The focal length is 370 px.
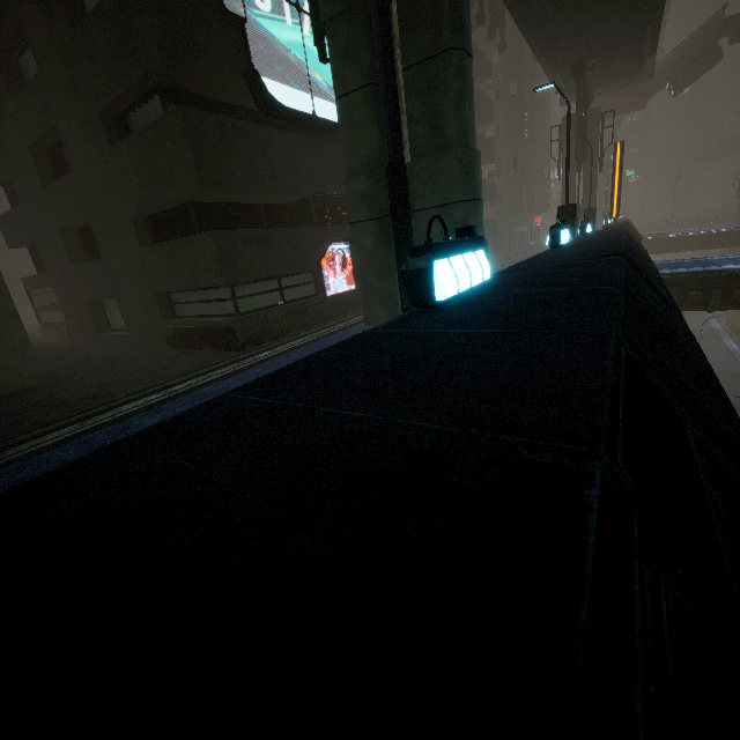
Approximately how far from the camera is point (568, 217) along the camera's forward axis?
13.1 metres

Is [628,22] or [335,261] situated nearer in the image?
[335,261]

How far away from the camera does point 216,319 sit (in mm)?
11516

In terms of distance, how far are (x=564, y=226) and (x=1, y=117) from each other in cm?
2131

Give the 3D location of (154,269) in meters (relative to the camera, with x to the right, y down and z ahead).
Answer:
(-7.26, -3.37, 12.45)

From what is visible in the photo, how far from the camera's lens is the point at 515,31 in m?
32.8

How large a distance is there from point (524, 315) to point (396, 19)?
27698 mm

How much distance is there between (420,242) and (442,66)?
6.99 ft

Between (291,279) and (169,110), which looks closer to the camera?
(169,110)

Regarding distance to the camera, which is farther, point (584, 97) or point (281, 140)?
point (584, 97)

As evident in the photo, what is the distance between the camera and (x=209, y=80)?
10.4 meters

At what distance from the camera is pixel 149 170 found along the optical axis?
35.6 feet

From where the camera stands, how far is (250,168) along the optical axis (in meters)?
11.2

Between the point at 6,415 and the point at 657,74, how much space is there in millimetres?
56800

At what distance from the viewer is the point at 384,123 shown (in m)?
5.55

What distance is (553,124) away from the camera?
7238cm

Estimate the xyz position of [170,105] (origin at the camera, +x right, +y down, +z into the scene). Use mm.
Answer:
(-5643, -7475, 10469)

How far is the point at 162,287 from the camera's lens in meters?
12.5

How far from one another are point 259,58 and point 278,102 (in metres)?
1.13

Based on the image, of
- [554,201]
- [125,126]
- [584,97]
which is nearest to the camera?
[125,126]

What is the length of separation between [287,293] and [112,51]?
25.7 feet

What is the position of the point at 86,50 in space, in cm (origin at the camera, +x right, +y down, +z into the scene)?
(-816, -919, 1063)

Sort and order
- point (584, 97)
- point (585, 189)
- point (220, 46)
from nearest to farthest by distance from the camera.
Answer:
point (220, 46) → point (584, 97) → point (585, 189)
